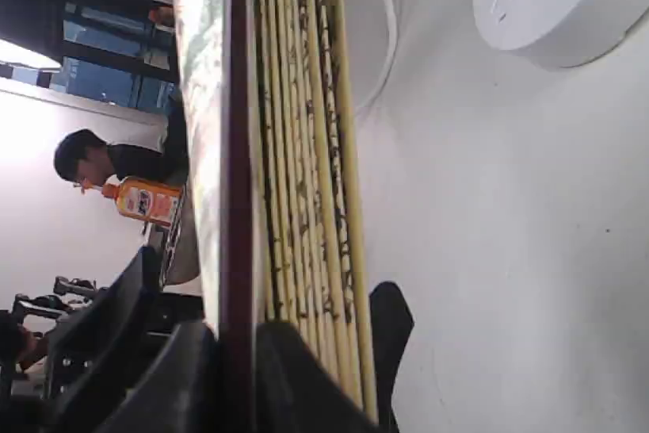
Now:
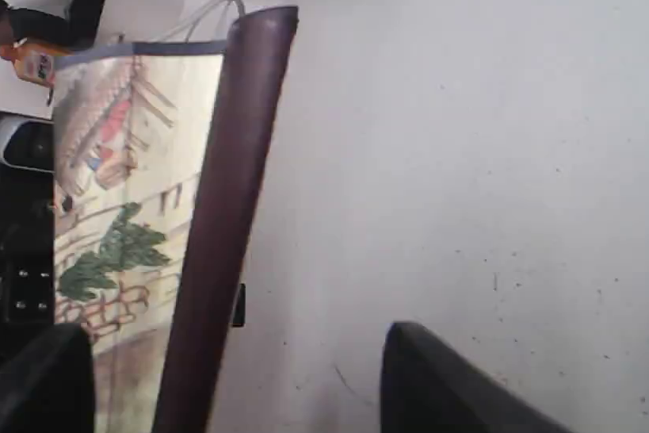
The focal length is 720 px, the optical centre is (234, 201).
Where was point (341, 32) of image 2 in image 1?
[469, 164]
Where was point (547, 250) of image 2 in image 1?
out of view
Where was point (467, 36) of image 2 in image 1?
[630, 167]
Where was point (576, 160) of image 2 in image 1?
out of view
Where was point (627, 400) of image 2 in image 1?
out of view
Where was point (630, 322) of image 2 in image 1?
out of view
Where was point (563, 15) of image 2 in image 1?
out of view
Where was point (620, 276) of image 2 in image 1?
out of view
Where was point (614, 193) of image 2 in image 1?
out of view
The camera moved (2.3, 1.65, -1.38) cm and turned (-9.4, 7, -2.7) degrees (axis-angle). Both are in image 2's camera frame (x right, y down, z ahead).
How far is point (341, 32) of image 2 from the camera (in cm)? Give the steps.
Match in image 1: (469, 164)
Lens distortion: small
Without the rotation = (469, 164) rotated by (9.4, -7, 2.7) degrees = (383, 56)
Disparity in x = 383 − 341 = 42 px
Pixels from centre = 383 − 234 = 149 px
Depth = (focal length × move right − pixels from centre × move ahead) / disparity = (720 × 2.3 − 149 × (-1.38)) / 42 = (1656 − (-205.62)) / 42 = 1861.62 / 42 = 44.3 cm
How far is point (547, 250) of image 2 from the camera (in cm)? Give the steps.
Match in image 1: out of view, so can't triangulate
Depth ≈ 24.7 cm
